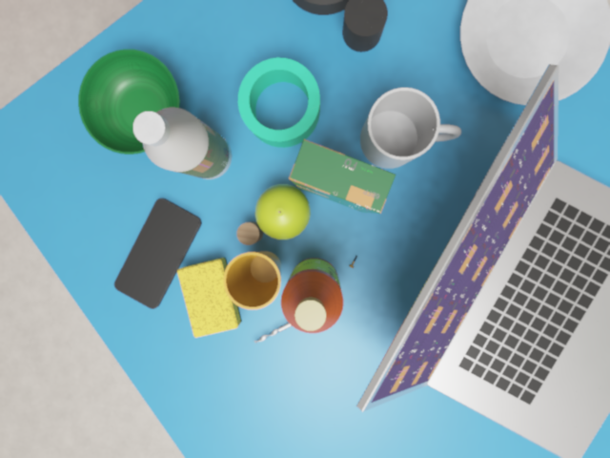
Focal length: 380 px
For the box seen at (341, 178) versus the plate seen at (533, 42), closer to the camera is the box.
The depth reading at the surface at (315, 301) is 0.367 m.
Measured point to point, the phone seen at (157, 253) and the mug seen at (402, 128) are 0.385 m apart.
